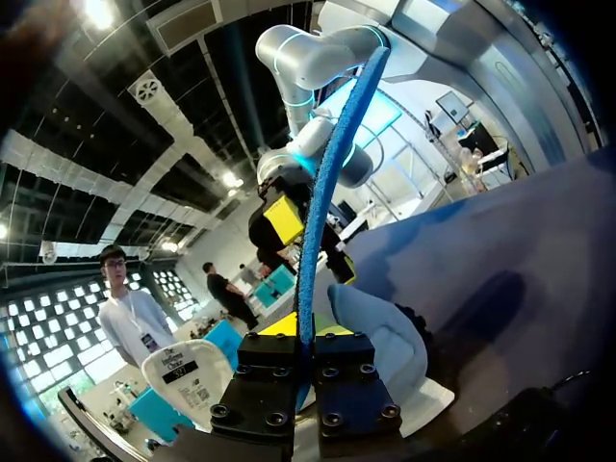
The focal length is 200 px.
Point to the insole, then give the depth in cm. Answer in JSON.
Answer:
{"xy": [322, 193], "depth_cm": 7.3}

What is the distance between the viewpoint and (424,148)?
2688 mm

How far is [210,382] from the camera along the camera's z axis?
12.7 centimetres

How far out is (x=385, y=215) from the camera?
363.5cm

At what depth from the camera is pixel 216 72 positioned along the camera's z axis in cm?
306.0

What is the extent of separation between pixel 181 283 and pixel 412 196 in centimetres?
779.1

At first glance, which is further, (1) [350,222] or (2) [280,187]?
(1) [350,222]

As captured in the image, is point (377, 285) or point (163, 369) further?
point (377, 285)

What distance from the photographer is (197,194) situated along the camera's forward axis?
5937 mm

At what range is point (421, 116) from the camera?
228.6cm

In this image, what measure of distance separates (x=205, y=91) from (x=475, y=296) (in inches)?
208.37

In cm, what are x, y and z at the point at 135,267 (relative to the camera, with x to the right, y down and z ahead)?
(-654.7, 119.6, 567.0)

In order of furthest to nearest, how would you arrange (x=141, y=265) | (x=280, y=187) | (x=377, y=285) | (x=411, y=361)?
(x=141, y=265), (x=377, y=285), (x=280, y=187), (x=411, y=361)

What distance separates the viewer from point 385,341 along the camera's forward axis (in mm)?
101

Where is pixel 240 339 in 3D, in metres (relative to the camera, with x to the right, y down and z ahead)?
(-0.217, 0.339, 0.580)

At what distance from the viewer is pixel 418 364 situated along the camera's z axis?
96mm

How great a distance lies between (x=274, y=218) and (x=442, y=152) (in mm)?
3068

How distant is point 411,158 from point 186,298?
8.03m
